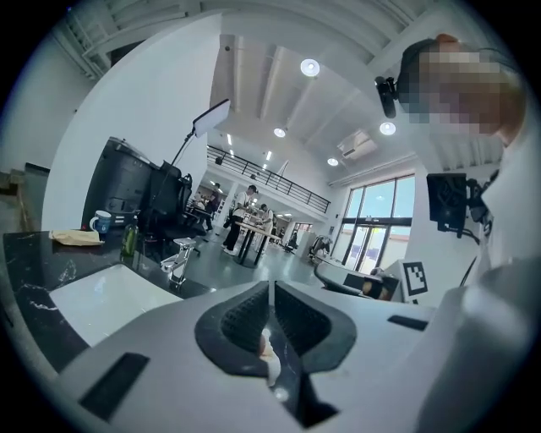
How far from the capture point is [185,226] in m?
1.505

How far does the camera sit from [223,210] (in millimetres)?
5175

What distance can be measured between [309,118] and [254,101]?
264.0 centimetres

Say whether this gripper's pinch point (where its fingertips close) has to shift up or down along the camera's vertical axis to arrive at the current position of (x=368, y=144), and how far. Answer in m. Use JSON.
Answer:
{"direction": "up", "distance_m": 2.893}

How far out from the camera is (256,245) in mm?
4152

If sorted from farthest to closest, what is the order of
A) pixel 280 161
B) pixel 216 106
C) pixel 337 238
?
pixel 280 161, pixel 337 238, pixel 216 106

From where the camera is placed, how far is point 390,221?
3.434 meters

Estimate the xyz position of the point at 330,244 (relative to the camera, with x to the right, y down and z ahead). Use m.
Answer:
(2.702, 1.237, 5.539)

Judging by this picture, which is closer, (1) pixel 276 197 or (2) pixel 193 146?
(2) pixel 193 146

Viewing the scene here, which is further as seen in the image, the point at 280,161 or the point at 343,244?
the point at 280,161

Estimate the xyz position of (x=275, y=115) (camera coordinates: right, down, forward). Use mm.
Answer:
(161, -4867, 5067)

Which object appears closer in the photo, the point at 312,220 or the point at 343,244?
the point at 343,244

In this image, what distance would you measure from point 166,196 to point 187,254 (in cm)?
139.7

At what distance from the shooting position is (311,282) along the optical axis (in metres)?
3.018

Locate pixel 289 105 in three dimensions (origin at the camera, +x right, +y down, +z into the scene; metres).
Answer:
(0.747, -4.756, 4.297)

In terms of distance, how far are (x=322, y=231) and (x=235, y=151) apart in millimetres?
6643

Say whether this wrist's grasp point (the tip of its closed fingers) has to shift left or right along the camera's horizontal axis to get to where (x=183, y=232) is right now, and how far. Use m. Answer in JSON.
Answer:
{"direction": "left", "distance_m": 1.008}

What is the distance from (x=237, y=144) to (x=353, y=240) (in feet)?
25.011

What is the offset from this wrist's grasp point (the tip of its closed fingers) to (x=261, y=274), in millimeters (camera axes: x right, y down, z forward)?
(-202, 1028, 2213)

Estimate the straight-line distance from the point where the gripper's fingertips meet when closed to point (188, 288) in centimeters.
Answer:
47.7

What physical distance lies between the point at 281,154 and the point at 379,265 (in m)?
6.363

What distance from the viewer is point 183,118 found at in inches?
59.48

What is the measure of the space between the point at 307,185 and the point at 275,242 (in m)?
3.420

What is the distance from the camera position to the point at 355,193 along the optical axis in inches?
215.12

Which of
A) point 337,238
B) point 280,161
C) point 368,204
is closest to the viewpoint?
point 368,204

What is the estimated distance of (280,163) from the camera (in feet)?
21.854

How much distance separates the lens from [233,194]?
5.313 meters
